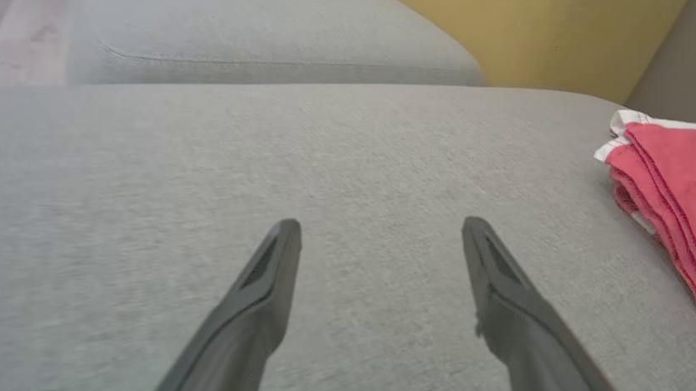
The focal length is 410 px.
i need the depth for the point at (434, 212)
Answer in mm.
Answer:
I'd say 207 millimeters.
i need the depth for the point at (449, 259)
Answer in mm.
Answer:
I'd say 182 millimeters.
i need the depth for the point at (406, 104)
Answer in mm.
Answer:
I'd say 336 millimeters.
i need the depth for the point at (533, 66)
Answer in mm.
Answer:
I'd say 639 millimeters.
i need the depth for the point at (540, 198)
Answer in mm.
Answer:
I'd say 240 millimeters.
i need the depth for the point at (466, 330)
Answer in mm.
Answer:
I'd say 154 millimeters.
